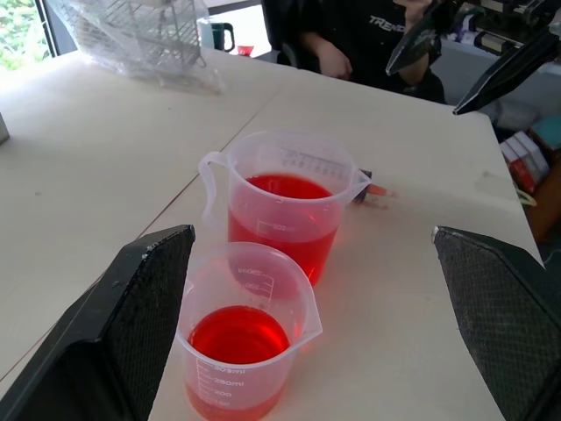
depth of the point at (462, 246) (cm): 8.8
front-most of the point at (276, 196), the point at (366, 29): point at (276, 196)
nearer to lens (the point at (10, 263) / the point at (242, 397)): point at (242, 397)
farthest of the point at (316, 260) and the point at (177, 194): point at (177, 194)
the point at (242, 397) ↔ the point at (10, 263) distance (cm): 21.8
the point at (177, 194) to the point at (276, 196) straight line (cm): 17.1
